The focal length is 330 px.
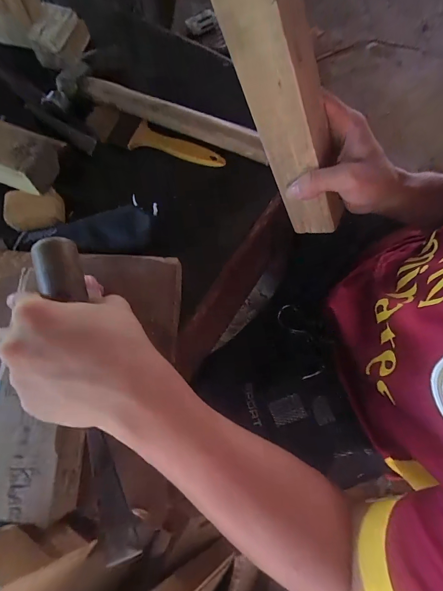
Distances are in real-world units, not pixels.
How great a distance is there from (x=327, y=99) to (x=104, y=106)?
0.26 metres

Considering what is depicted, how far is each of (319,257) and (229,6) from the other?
0.24 m

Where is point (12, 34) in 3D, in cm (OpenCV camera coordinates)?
(-26.5, -33.0, 42.0)

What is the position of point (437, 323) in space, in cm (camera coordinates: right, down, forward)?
(13.8, 1.8, 21.1)

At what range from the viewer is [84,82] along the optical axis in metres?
0.38

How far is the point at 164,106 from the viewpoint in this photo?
38.5 cm

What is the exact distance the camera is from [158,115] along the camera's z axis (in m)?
0.39

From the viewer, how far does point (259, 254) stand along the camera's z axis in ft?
1.27

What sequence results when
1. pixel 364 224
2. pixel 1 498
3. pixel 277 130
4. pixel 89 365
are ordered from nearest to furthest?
pixel 89 365, pixel 1 498, pixel 277 130, pixel 364 224

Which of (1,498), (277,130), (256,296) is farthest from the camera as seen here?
(256,296)

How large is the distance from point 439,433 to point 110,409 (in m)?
0.20

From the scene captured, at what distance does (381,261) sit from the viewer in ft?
1.22

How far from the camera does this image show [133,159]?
0.39m

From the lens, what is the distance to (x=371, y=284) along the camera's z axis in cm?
37.8

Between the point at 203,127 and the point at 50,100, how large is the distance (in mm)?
181

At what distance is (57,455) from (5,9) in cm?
51.6

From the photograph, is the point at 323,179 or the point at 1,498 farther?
the point at 323,179

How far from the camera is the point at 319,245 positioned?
37.7 centimetres

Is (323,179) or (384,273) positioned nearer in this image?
(323,179)

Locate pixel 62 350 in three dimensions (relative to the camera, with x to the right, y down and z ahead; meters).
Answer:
(-0.095, 0.033, 0.198)

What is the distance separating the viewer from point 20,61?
0.41 m

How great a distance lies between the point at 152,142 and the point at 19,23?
0.23m

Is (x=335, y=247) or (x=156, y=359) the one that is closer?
(x=156, y=359)
